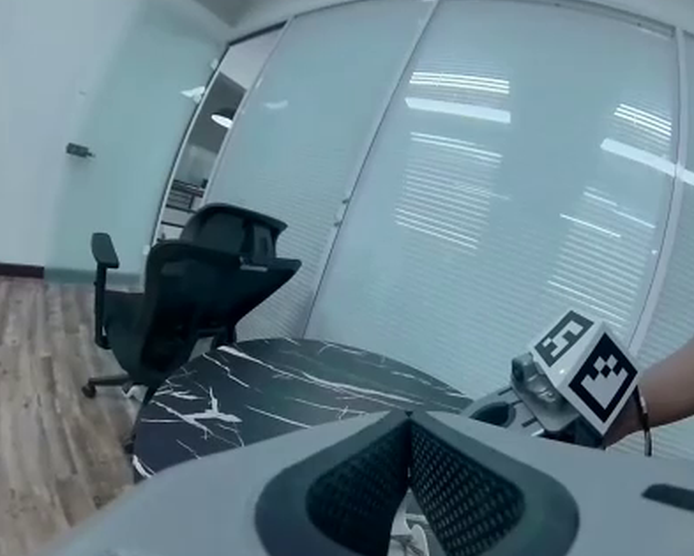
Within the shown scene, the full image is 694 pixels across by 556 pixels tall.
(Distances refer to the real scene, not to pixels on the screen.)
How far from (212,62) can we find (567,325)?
3.056m

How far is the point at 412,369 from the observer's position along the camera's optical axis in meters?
0.799

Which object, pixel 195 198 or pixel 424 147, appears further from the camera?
pixel 195 198

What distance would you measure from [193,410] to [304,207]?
924mm

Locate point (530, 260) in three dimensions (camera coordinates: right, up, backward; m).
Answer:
(0.541, 0.056, -0.671)

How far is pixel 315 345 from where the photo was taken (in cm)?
77.5

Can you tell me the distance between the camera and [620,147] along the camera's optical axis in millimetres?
516

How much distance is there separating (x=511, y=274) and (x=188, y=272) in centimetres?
92.1

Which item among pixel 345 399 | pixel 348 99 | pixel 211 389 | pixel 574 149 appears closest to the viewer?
pixel 211 389

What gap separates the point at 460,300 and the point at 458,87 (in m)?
0.809

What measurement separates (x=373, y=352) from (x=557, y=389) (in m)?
0.819

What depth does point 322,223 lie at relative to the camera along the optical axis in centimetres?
109.0

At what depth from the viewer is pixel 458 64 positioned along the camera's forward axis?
32.64 inches

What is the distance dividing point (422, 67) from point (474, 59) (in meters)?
0.213

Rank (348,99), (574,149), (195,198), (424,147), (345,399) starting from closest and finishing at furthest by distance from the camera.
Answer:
(345,399)
(574,149)
(424,147)
(348,99)
(195,198)

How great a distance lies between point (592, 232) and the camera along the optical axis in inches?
22.50

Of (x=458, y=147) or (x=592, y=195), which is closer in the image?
(x=592, y=195)

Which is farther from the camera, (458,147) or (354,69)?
(354,69)

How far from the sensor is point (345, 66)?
44.52 inches

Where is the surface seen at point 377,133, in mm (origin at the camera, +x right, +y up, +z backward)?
(103, 582, -993)

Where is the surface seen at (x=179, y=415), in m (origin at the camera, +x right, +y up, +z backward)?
(-0.262, -0.203, -0.361)

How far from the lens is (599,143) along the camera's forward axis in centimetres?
55.6

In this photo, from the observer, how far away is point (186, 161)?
91.10 inches
